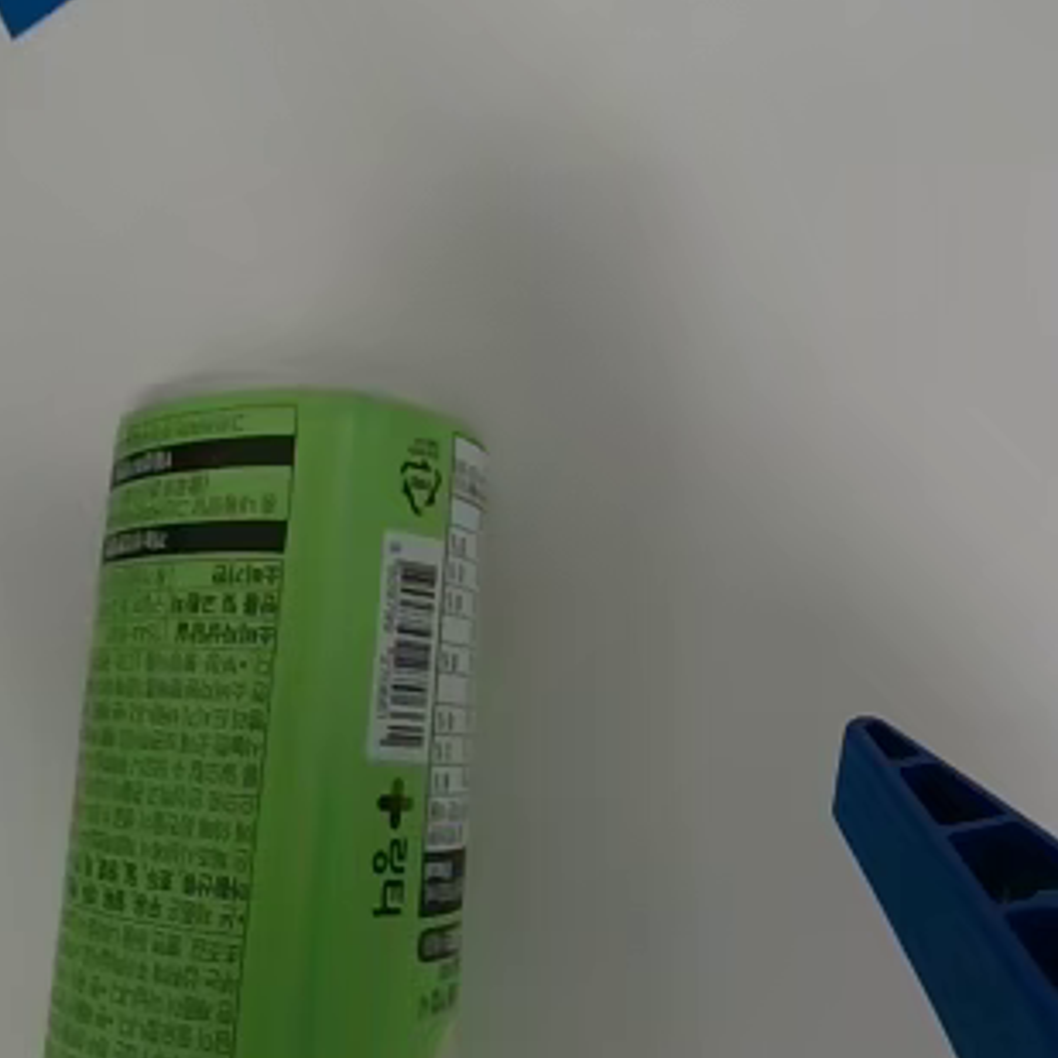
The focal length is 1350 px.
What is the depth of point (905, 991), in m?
0.215
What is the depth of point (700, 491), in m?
0.244
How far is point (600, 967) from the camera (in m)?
0.229
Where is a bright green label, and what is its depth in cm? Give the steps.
Position in the image: (268, 933)
Opposite edges: (64, 923), (459, 962)
Size in pixels = sqrt((459 - 64)^2 + (962 - 923)^2) = 397 px
Physical size: about 6.0 cm
Depth = focal length * physical size / size in pixels = 1350 * 6.0 / 397 = 20.4 cm
